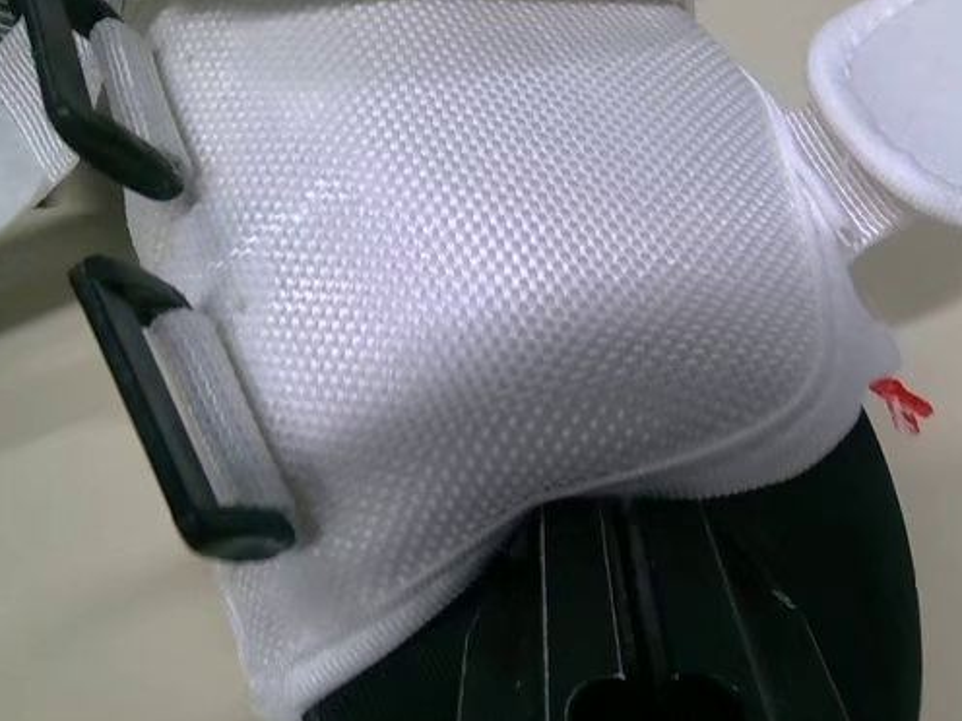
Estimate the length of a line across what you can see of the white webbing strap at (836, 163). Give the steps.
True size ≈ 1.8 cm
Edges: (803, 109), (881, 237)
Size in the image = √((881 − 803)² + (237 − 109)²) = 150 px
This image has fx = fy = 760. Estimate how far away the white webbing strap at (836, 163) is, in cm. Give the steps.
Distance = focal length × true size / size in the image = 760 × 1.8 / 150 = 9.1 cm
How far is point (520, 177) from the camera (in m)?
0.078
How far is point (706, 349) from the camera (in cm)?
7.7
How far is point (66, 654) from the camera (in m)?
0.094
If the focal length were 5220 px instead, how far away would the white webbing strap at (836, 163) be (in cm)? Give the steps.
Distance = focal length × true size / size in the image = 5220 × 1.8 / 150 = 62.6 cm
